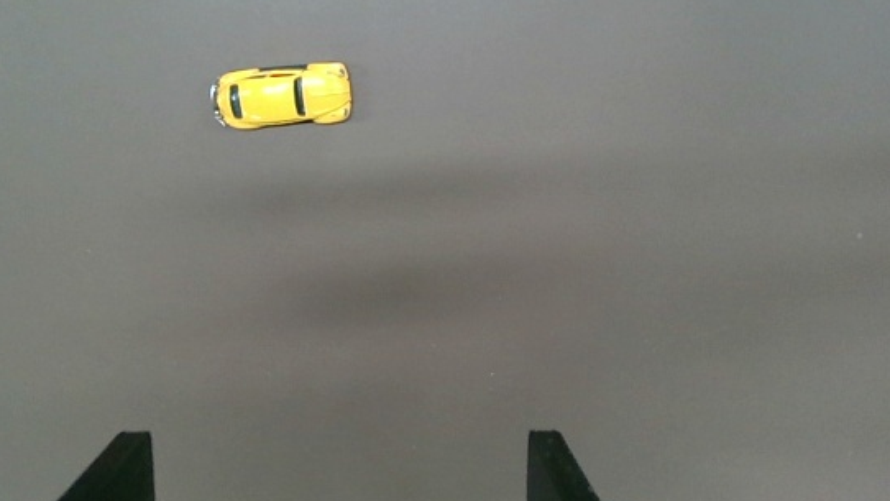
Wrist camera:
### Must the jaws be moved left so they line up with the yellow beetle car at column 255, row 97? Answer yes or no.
yes

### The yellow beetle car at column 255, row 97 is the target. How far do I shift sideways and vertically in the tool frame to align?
left 0.09 m and up 0.11 m

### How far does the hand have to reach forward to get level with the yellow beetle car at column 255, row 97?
0.33 m

